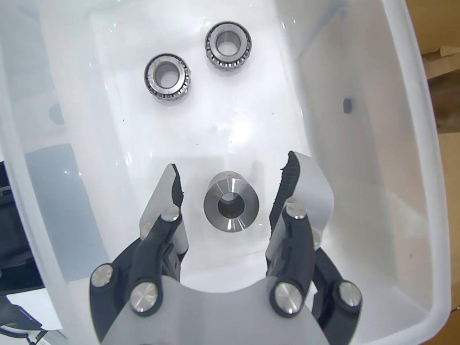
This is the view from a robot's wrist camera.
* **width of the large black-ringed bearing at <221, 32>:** 1.5 in
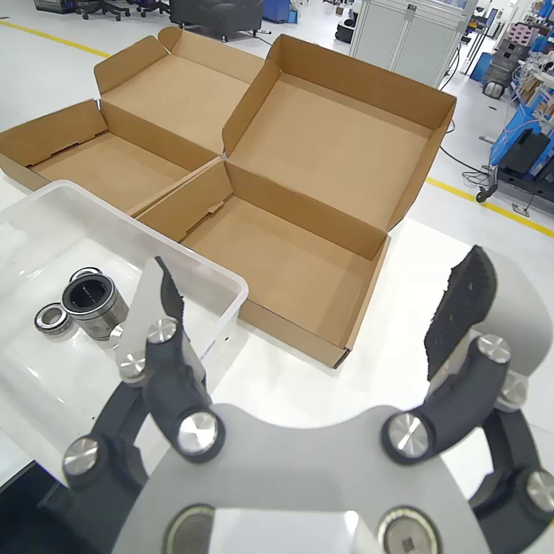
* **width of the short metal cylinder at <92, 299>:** 2.7 in
